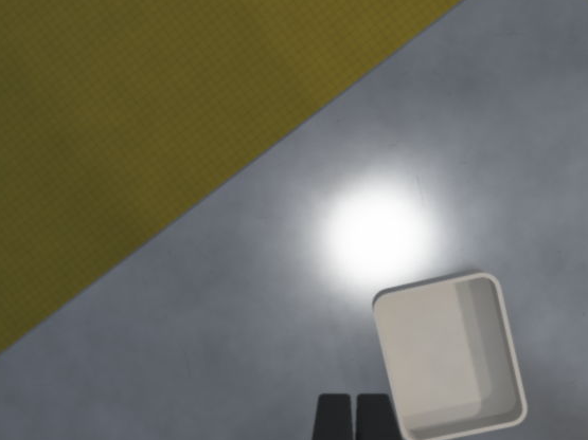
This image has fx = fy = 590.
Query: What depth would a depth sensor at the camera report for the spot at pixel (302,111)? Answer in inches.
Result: 45.3
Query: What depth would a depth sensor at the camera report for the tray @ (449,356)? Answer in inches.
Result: 16.0
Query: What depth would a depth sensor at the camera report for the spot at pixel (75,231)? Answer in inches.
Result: 47.4
